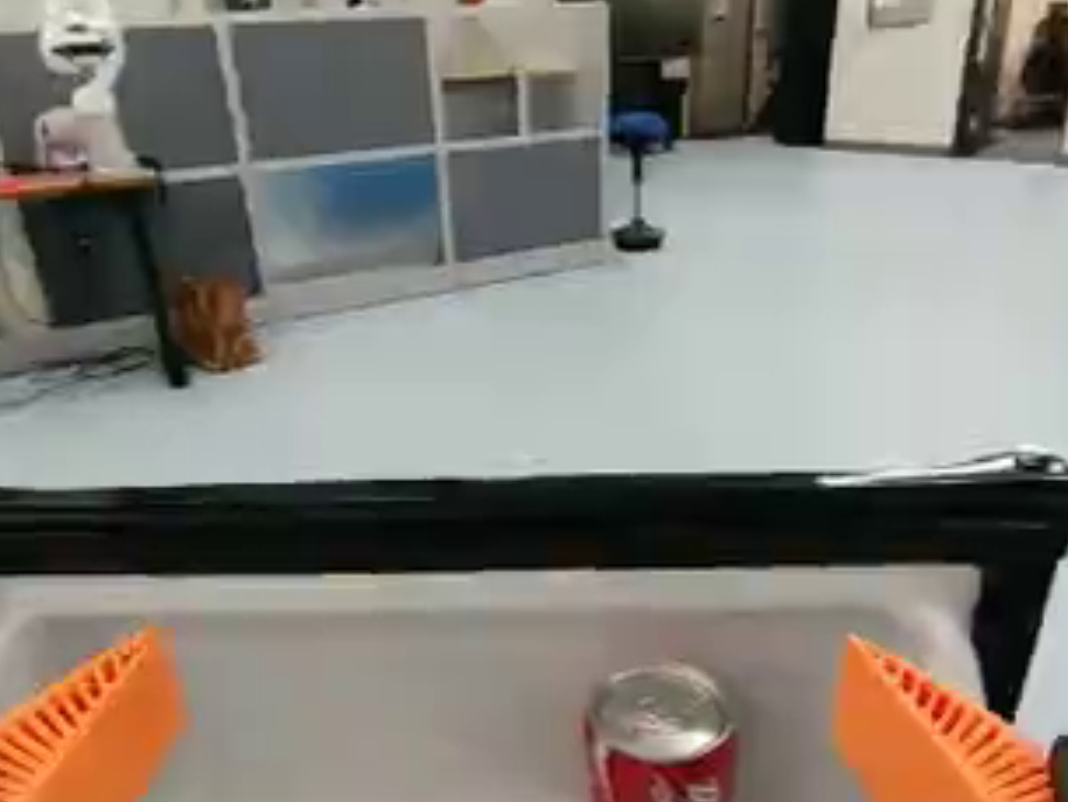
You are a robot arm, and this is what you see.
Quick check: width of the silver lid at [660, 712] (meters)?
0.035 meters

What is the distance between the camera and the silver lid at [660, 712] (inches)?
12.4 inches

